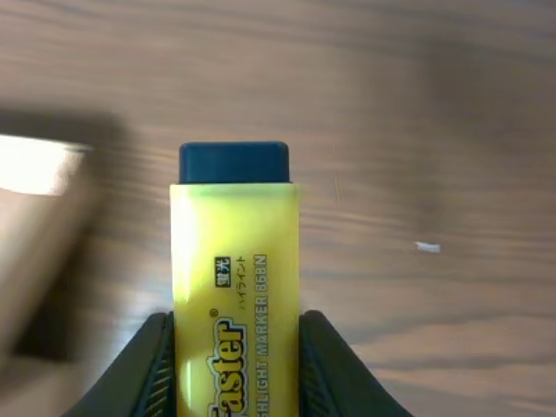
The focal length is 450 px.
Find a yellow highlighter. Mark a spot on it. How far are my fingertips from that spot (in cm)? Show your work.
Where the fingertips would meet: at (239, 347), depth ≈ 9.5 cm
Yellow highlighter: at (234, 196), depth ≈ 8.1 cm
Ahead = object depth − fingertip depth = 8.1 − 9.5 = -1.4 cm
Right of the fingertips ≈ -0.1 cm
Down from the fingertips ≈ -3.2 cm
Straight-line distance = √(ahead² + right² + down²) = √((-1.4)² + (-0.1)² + (-3.2)²) = 3.5 cm
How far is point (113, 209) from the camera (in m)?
0.299
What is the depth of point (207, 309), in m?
0.081
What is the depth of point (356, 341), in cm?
26.3
